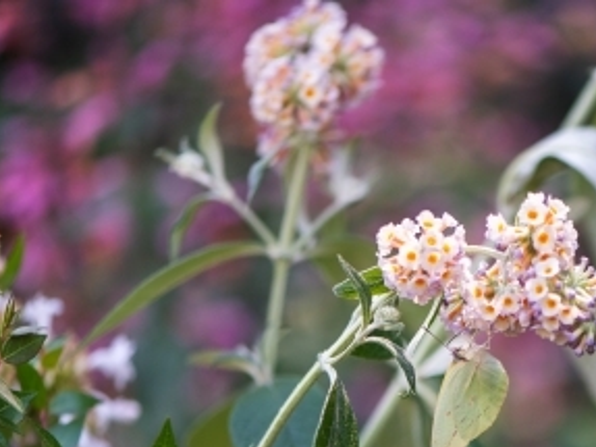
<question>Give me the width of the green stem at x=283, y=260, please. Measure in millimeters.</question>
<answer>About 5 mm</answer>
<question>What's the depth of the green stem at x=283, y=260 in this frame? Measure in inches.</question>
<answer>About 24.5 in</answer>
